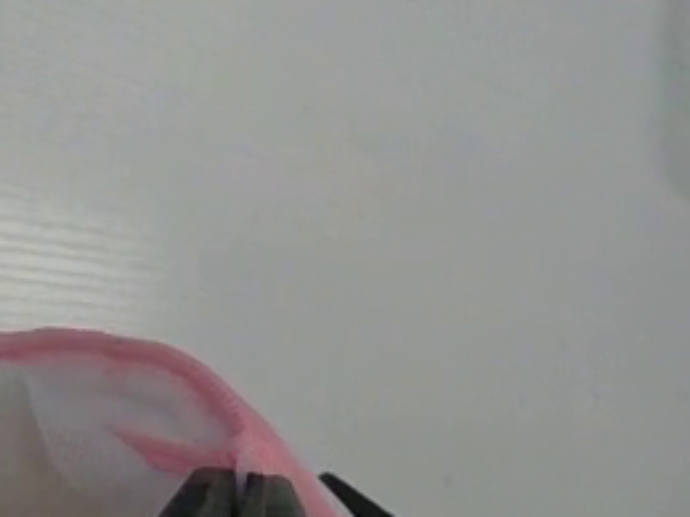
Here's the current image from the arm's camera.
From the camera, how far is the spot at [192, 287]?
Around 36.3 centimeters.
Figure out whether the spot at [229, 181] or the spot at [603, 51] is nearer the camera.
The spot at [229, 181].
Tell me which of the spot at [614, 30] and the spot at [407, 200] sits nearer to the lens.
The spot at [407, 200].
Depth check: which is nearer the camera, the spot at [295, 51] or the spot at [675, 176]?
The spot at [295, 51].
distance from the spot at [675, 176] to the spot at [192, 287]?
Around 35.3 centimeters.
